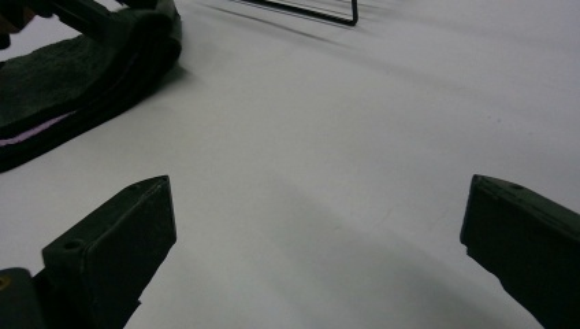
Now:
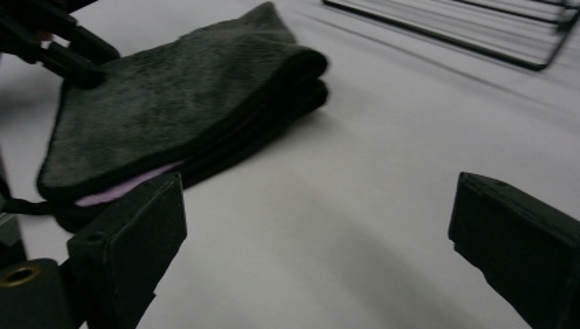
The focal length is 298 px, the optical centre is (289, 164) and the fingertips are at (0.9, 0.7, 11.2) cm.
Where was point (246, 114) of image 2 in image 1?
[121, 71]
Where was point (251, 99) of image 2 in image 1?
[120, 57]
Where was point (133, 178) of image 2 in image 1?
[36, 126]
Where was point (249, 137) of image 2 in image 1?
[127, 90]
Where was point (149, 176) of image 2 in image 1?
[49, 124]
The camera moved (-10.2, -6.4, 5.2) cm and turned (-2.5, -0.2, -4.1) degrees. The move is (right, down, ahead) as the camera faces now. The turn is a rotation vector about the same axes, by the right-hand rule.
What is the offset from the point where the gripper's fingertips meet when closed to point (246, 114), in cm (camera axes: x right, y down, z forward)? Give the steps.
Match in image 1: (121, 71)
Lens distortion: small
Without the rotation = (121, 71) rotated by (2.5, 0.2, 4.1) degrees = (127, 45)
Parallax in x = 127 - 246 = -119 px
Pixels from centre = 127 - 289 = -162 px
Depth = (focal length × move right - pixels from centre × move ahead) / parallax = (298 × (-10.2) - (-162) × 5.2) / (-119) = (-3039.6 - (-842.4)) / (-119) = -2197.2 / (-119) = 18.5 cm
Right of the camera = (x - centre x) × depth / focal length = (246 - 289) × 18.5 / 298 = -2.7 cm
Down from the camera = (y - centre y) × depth / focal length = (114 - 164) × 18.5 / 298 = -3.1 cm
From the fingertips = (right, down, depth) - fingertips = (-2.7, -3.1, 18.5) - (0.9, 0.7, 11.2) = (-3.6, -3.8, 7.3) cm
If I closed now, would that point be between the fingertips? no
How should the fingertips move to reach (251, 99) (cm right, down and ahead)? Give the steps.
Match in image 1: (120, 57)
Lens distortion: small
Without the rotation = (120, 57) rotated by (2.5, 0.2, 4.1) degrees = (127, 30)
Parallax in x = 127 - 251 = -124 px
Pixels from centre = 127 - 289 = -162 px
Depth = (focal length × move right - pixels from centre × move ahead) / parallax = (298 × (-10.2) - (-162) × 5.2) / (-124) = (-3039.6 - (-842.4)) / (-124) = -2197.2 / (-124) = 17.7 cm
Right of the camera = (x - centre x) × depth / focal length = (251 - 289) × 17.7 / 298 = -2.3 cm
Down from the camera = (y - centre y) × depth / focal length = (99 - 164) × 17.7 / 298 = -3.9 cm
From the fingertips = (right, down, depth) - fingertips = (-2.3, -3.9, 17.7) - (0.9, 0.7, 11.2) = (-3.2, -4.6, 6.5) cm
If I closed now, would that point be between the fingertips? no
